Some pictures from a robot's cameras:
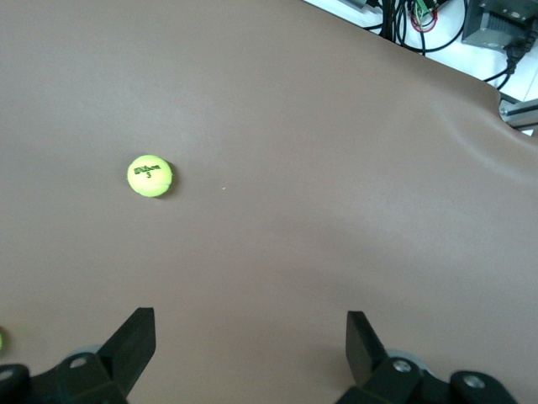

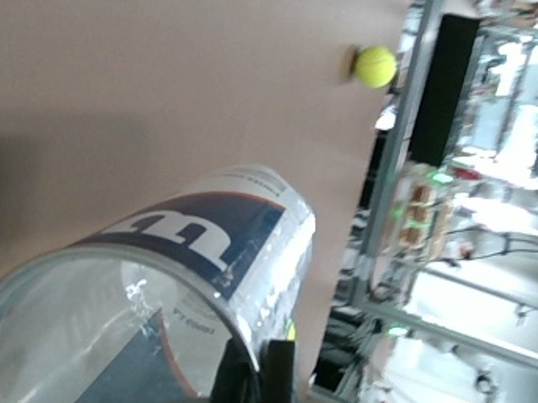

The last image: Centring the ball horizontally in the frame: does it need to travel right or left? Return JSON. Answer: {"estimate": "left"}
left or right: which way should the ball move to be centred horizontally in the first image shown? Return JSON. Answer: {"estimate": "right"}
